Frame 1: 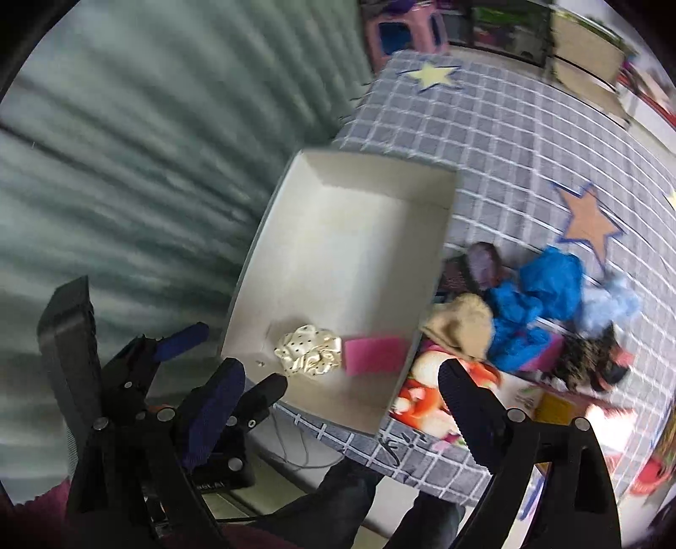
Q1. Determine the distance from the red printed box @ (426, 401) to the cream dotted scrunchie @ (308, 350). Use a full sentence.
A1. The straight-line distance between the red printed box @ (426, 401) and the cream dotted scrunchie @ (308, 350) is 14.1 cm.

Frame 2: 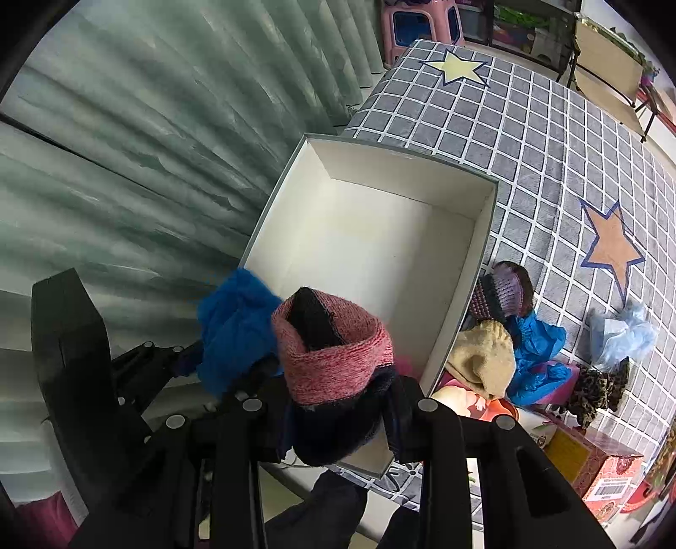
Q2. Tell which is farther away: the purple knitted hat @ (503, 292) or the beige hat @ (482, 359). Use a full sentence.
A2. Of the purple knitted hat @ (503, 292) and the beige hat @ (482, 359), the one farther from the camera is the purple knitted hat.

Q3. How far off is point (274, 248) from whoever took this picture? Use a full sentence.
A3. Relative to the camera, point (274, 248) sits at a depth of 27.9 cm.

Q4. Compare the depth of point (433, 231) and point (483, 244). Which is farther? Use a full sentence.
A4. Of point (433, 231) and point (483, 244), the one with the larger depth is point (433, 231).

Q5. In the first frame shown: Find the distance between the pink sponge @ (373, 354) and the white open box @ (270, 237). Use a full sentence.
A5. The pink sponge @ (373, 354) and the white open box @ (270, 237) sit about 18.9 cm from each other.

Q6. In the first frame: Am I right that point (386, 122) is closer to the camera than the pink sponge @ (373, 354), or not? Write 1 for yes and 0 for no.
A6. 0

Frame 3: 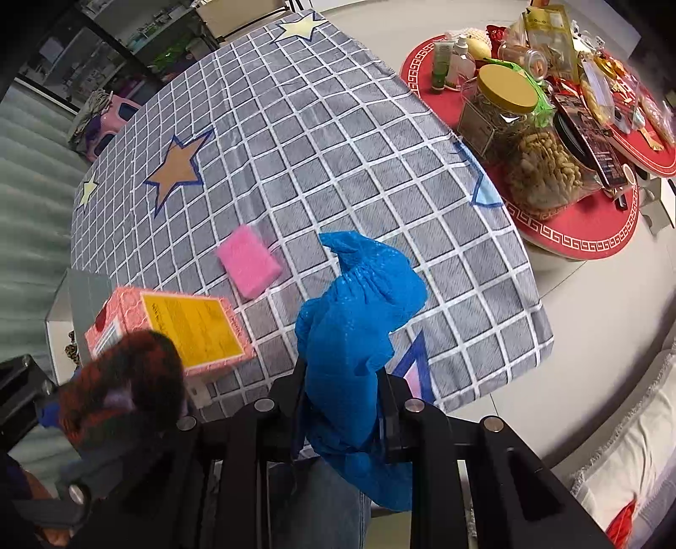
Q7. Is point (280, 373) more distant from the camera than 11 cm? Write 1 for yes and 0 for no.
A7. 1

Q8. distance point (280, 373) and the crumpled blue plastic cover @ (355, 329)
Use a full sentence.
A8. The crumpled blue plastic cover @ (355, 329) lies at a distance from point (280, 373) of about 20.4 cm.

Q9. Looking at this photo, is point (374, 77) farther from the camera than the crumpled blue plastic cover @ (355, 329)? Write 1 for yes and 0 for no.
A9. 1

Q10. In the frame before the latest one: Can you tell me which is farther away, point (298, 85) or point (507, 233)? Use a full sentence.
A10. In terms of distance to the camera, between point (298, 85) and point (507, 233) the larger belongs to point (298, 85).

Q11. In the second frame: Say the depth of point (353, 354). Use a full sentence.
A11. Measured from the camera, point (353, 354) is 8.2 cm away.

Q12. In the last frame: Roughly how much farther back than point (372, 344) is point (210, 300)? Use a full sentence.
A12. The front-to-back separation from point (372, 344) back to point (210, 300) is 16.2 cm.

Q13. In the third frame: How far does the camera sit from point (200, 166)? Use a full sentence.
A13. The distance between the lens and point (200, 166) is 30.6 cm.

